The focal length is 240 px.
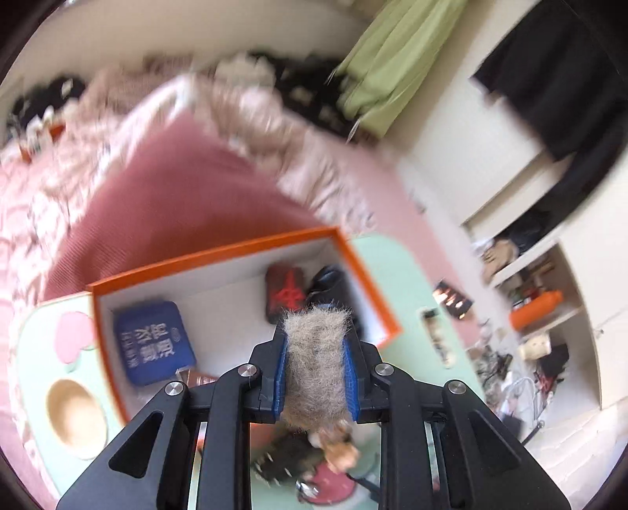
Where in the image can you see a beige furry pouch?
(316, 365)

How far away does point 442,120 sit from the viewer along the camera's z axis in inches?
28.67

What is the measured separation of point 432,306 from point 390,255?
0.112 meters

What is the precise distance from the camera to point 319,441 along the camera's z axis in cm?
15.1

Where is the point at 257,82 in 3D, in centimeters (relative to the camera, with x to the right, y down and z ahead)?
(-21.6, -71.2, 74.4)

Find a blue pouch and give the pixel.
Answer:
(153, 345)

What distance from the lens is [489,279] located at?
675mm

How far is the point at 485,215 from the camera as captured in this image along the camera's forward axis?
27.38 inches

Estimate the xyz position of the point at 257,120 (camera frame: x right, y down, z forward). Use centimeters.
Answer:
(-14.2, -37.1, 53.8)

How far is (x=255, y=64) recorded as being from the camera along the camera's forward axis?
0.765 metres

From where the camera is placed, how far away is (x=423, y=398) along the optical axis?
0.211 feet

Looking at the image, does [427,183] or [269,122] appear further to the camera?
[427,183]

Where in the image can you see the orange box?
[220, 255]

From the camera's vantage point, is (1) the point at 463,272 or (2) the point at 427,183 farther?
(2) the point at 427,183

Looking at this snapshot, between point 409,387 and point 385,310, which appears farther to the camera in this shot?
point 385,310

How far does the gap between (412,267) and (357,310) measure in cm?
19.6

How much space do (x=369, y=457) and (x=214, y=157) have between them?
1.364ft

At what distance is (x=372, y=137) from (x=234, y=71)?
2.325 feet

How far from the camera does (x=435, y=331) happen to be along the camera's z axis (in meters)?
0.329

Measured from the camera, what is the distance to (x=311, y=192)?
645 millimetres
